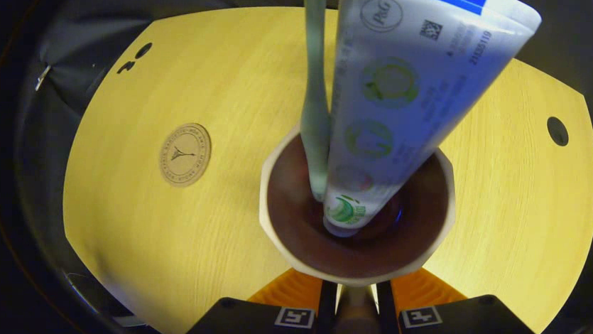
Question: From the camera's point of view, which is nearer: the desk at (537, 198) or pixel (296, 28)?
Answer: the desk at (537, 198)

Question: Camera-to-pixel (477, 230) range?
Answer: 198 millimetres

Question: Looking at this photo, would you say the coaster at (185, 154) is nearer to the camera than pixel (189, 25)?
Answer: yes

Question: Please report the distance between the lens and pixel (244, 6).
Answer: 358 millimetres

